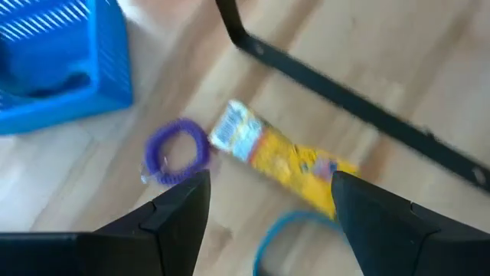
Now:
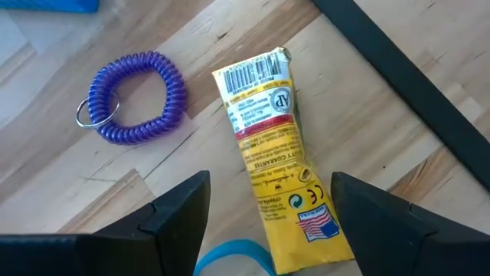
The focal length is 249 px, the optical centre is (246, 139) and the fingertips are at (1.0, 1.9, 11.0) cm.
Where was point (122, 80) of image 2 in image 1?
[163, 142]
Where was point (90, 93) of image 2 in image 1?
[144, 156]
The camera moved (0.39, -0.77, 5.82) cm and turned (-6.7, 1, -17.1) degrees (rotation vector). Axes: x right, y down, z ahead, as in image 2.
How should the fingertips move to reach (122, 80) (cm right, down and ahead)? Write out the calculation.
Match in image 1: (163, 142)
Lens distortion: small
Without the rotation = (163, 142) rotated by (6.7, -1, 17.1) degrees = (164, 87)
Disparity in x = 164 - 122 = 42 px
Pixels from centre = 164 - 246 = -82 px
Depth = (focal length × move right - pixels from centre × move ahead) / disparity = (249 × 0.39 - (-82) × 5.82) / 42 = (97.11 - (-477.24)) / 42 = 574.35 / 42 = 13.7 cm
Right of the camera = (x - centre x) × depth / focal length = (122 - 246) × 13.7 / 249 = -6.8 cm
Down from the camera = (y - centre y) × depth / focal length = (80 - 139) × 13.7 / 249 = -3.2 cm
Offset = (right, down, depth) - fingertips = (-6.8, -3.2, 13.7) - (1.0, 1.9, 11.0) = (-7.8, -5.1, 2.7) cm
Would closing now pinch that exact spot? no
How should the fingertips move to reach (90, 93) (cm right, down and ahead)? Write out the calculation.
Match in image 1: (144, 156)
Lens distortion: small
Without the rotation = (144, 156) rotated by (6.7, -1, 17.1) degrees = (142, 95)
Disparity in x = 142 - 90 = 52 px
Pixels from centre = 142 - 246 = -104 px
Depth = (focal length × move right - pixels from centre × move ahead) / disparity = (249 × 0.39 - (-104) × 5.82) / 52 = (97.11 - (-605.28)) / 52 = 702.39 / 52 = 13.5 cm
Right of the camera ≈ -8.6 cm
Down from the camera ≈ -2.6 cm
Offset = (right, down, depth) - fingertips = (-8.6, -2.6, 13.5) - (1.0, 1.9, 11.0) = (-9.6, -4.5, 2.5) cm
Would closing now pinch that exact spot? no
